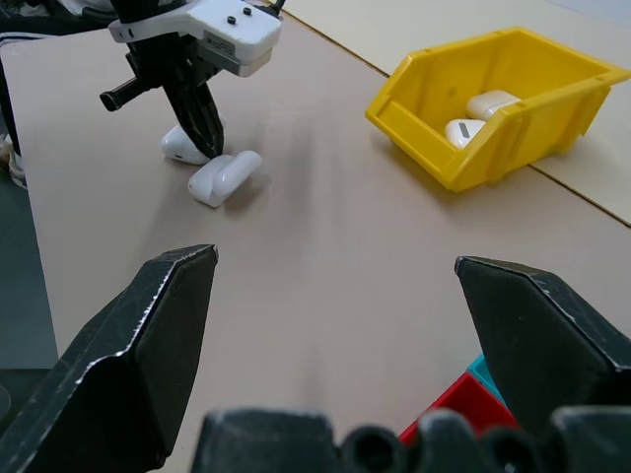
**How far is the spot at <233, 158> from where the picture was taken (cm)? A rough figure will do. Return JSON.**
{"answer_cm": 29}

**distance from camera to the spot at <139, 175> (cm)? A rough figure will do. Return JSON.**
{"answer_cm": 33}

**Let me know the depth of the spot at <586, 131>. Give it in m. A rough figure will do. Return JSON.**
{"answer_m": 0.33}

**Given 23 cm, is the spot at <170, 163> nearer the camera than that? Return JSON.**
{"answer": false}

